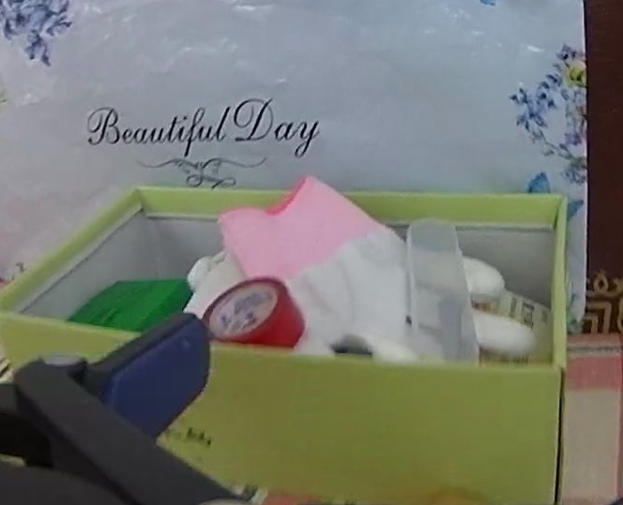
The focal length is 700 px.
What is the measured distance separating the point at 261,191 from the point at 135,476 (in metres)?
0.367

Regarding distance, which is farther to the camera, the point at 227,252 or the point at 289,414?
the point at 227,252

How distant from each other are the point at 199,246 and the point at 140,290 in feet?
0.228

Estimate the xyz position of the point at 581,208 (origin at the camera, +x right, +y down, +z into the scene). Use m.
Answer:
(0.153, -0.023, 0.378)

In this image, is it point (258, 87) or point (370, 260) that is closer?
point (370, 260)

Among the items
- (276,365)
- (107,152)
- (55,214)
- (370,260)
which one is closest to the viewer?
(276,365)

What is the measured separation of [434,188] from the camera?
402mm

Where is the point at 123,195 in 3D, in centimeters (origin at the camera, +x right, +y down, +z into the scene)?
(-12.7, -3.5, 45.6)

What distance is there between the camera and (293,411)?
290mm

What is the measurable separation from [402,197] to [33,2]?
0.961 ft

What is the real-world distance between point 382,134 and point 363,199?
3.9 centimetres

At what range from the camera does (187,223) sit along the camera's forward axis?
46.1 centimetres

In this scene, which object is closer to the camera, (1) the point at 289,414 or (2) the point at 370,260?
(1) the point at 289,414

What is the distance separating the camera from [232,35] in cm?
40.4

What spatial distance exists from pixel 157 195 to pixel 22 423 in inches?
15.18

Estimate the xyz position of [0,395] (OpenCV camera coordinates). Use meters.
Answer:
(-0.044, 0.021, 0.090)

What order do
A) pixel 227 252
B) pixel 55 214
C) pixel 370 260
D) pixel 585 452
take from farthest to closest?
pixel 55 214, pixel 227 252, pixel 370 260, pixel 585 452

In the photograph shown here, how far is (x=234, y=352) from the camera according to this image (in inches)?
11.15

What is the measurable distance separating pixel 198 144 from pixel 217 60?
0.059m

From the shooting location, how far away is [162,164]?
46.2cm

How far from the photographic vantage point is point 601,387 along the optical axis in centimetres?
35.1

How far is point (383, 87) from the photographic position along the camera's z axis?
15.20 inches

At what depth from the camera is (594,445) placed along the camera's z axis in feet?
1.038
